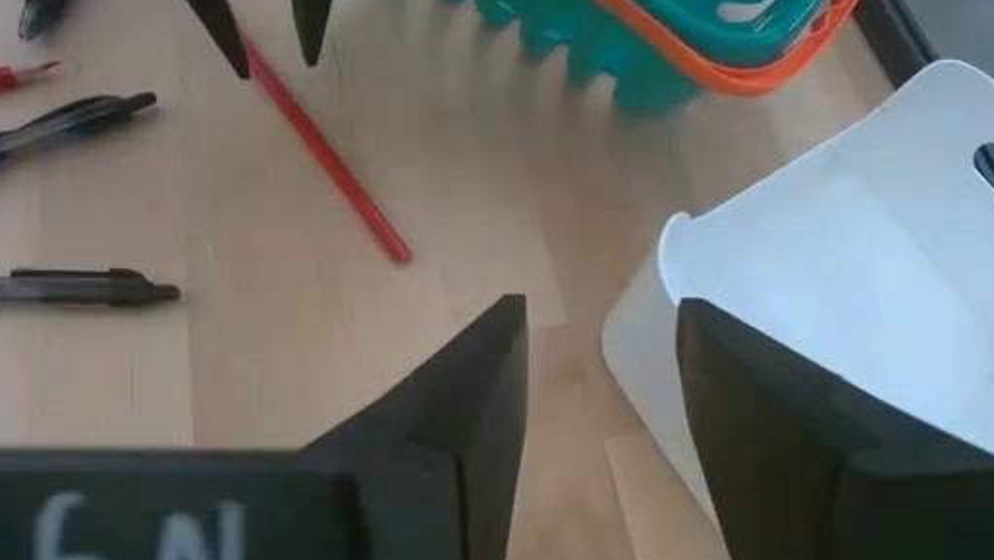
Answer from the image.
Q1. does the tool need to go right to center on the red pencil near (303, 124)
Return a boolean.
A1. False

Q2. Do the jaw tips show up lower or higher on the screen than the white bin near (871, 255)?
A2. In the image, the jaw tips appear lower than the white bin near (871, 255).

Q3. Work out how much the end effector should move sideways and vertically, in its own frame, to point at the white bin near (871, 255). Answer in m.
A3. You'd move 0.153 m to the right and 0.061 m down.

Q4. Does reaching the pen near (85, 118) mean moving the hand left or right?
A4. For the pen near (85, 118), it's left.

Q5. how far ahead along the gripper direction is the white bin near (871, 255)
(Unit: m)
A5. Close to 0.190 m.

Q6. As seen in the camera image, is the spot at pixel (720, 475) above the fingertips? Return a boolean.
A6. False.

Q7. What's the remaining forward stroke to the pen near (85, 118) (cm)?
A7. Roughly 14.4 cm.

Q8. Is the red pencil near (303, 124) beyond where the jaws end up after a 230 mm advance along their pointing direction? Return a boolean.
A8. False

